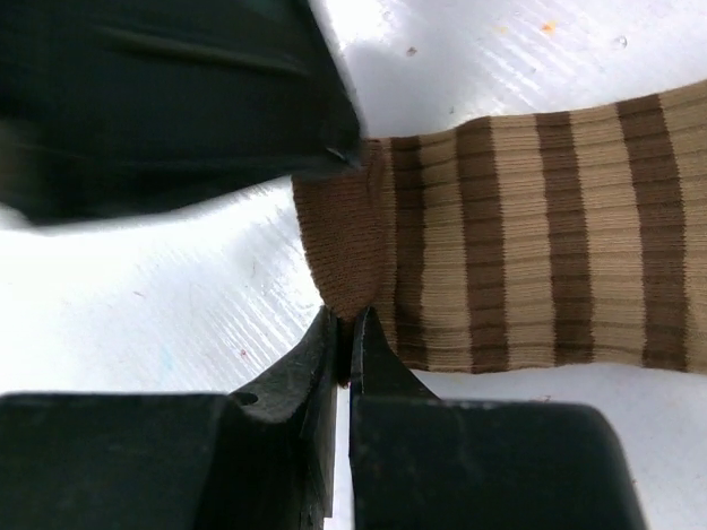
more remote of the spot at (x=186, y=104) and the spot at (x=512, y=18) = spot at (x=512, y=18)
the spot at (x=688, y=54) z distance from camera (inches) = 4.9
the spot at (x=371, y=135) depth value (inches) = 6.1
